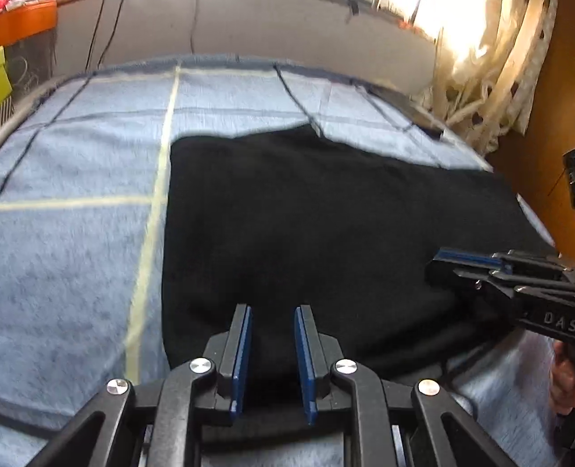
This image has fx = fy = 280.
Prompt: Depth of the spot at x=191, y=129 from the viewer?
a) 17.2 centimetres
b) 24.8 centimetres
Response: b) 24.8 centimetres

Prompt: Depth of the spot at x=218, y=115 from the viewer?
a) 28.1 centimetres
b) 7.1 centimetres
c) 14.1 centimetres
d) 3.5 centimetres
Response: a) 28.1 centimetres

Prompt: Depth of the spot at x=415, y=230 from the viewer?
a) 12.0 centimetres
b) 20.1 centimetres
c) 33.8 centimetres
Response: b) 20.1 centimetres

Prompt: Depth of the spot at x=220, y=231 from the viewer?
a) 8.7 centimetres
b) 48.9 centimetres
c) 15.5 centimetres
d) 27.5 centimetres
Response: c) 15.5 centimetres

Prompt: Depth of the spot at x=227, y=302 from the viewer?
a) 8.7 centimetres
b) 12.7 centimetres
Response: b) 12.7 centimetres

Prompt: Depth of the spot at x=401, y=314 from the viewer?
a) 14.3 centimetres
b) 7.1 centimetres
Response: a) 14.3 centimetres

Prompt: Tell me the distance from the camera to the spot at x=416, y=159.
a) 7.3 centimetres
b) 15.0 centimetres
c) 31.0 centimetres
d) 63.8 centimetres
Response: c) 31.0 centimetres

